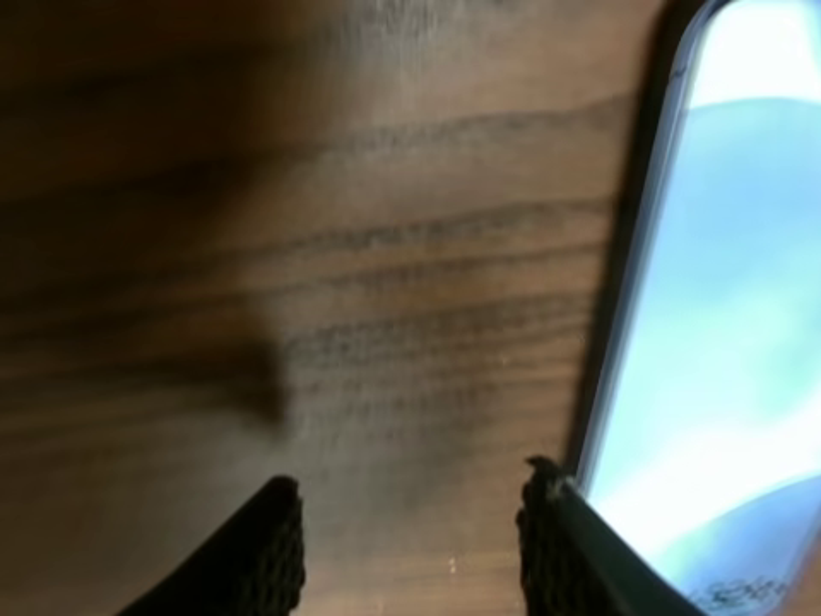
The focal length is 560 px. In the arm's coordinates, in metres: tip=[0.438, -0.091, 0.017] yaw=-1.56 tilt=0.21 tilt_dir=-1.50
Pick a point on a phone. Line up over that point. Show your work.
Phone: pixel (772, 324)
Where the gripper would land: (370, 436)
Error right in the picture ≈ 0.079 m
Error up in the picture ≈ 0.022 m
Picture right, in the arm's axes = (cos(yaw), sin(yaw)) = (cos(-1.56), sin(-1.56)) = (0.011, -1.000)
Picture up, in the arm's axes = (-sin(yaw), cos(yaw)) = (1.000, 0.011)
Move = error right × picture right + error up × picture up = 0.079 × (0.011, -1.000) + 0.022 × (1.000, 0.011) = (0.023, -0.079) m
New position = tip + move = (0.438, -0.091) + (0.023, -0.079) = (0.461, -0.170) m
Length of the move = √(0.023² + (-0.079)²) = 0.082 m
Already lined up (within 0.02 m)? 0.082 ≥ 0.02, so no
